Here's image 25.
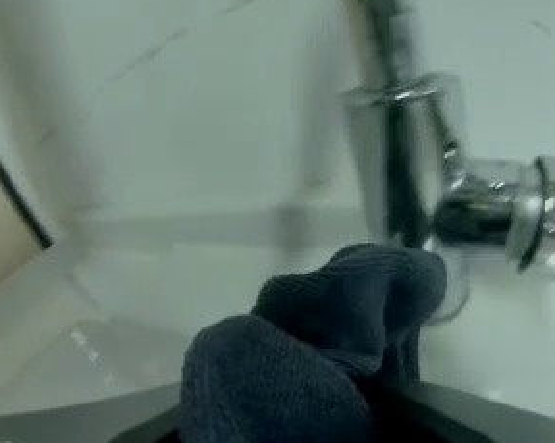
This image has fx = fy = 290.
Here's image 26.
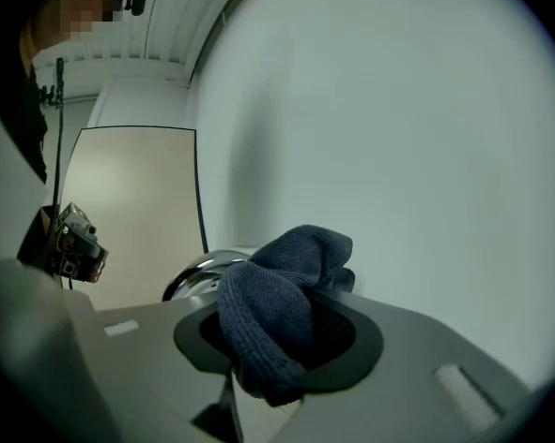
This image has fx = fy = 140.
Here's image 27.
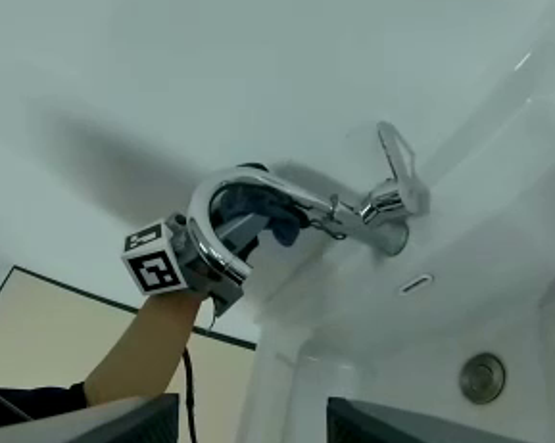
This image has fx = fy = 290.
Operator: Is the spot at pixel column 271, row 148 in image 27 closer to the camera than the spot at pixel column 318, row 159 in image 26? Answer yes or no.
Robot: no
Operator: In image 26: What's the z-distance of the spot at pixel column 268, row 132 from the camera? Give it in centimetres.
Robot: 26.9 cm
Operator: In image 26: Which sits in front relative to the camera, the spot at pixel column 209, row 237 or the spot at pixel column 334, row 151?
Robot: the spot at pixel column 334, row 151
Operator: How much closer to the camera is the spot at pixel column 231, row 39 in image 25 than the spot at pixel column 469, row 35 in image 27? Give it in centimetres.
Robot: 6.1 cm
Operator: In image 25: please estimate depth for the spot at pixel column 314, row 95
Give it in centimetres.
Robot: 16.9 cm
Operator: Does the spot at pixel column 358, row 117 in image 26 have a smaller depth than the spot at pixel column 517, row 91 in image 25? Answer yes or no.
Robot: no
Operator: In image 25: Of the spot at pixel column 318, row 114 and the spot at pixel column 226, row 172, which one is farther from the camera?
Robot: the spot at pixel column 226, row 172
